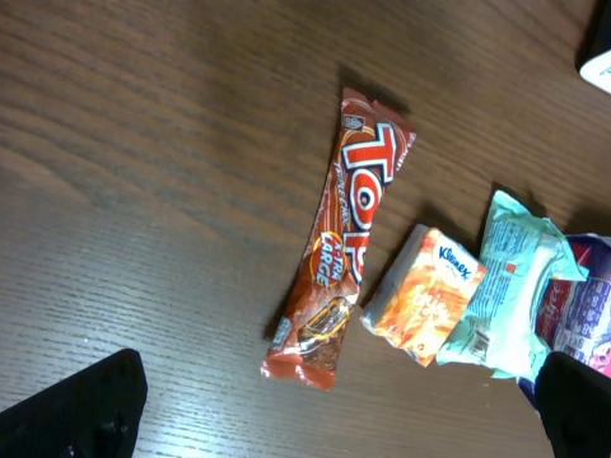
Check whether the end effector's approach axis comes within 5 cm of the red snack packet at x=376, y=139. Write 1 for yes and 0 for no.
1
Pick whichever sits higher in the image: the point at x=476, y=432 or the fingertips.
In the image, the fingertips appear higher than the point at x=476, y=432.
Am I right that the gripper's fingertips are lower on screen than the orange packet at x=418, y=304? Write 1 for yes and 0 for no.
1.
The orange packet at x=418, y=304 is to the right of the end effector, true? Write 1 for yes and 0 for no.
1
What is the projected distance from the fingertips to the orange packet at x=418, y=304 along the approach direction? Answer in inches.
Around 5.1 in forward.
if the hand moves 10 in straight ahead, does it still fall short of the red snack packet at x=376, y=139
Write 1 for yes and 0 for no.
0
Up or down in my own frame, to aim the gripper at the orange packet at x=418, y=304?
Shift down.
